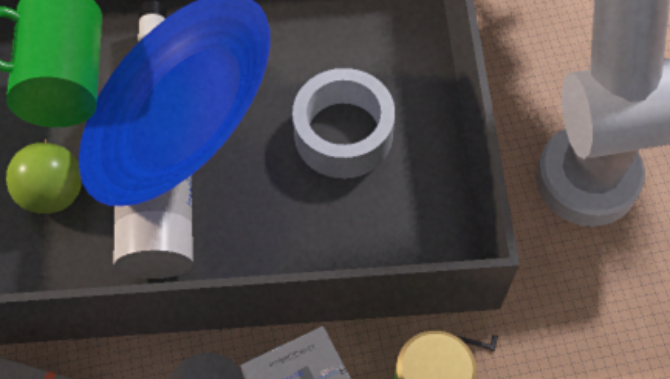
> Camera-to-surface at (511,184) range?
106.6 cm.
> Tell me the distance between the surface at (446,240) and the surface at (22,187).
42.4 cm.
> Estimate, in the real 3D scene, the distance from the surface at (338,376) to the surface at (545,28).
53.8 cm.
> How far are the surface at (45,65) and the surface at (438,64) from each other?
42.2 cm.
